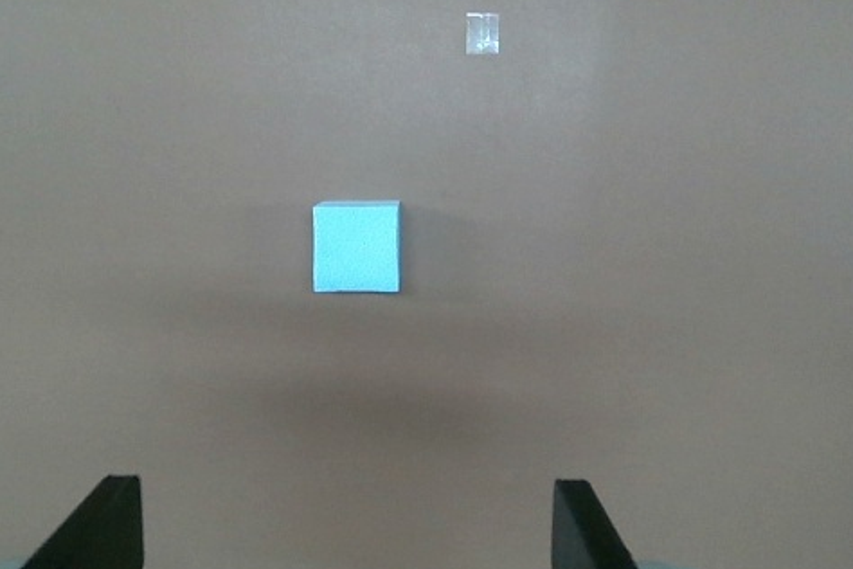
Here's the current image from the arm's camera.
Is the blue block at (x=355, y=231) within a radius of 0.7 metres around the gripper fingertips? yep
